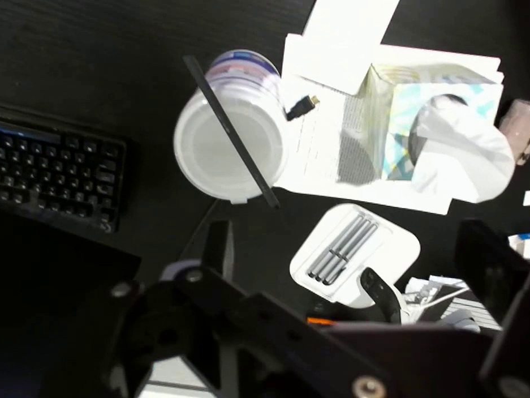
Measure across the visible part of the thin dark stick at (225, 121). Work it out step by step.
Actual span ≈ 16.0 cm
Endpoints: (187, 55), (275, 207)
Span in pixels = √((275 - 187)² + (207 - 55)²) = 176 px
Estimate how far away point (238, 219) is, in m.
0.660
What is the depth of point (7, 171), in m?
0.566
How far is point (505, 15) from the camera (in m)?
0.528
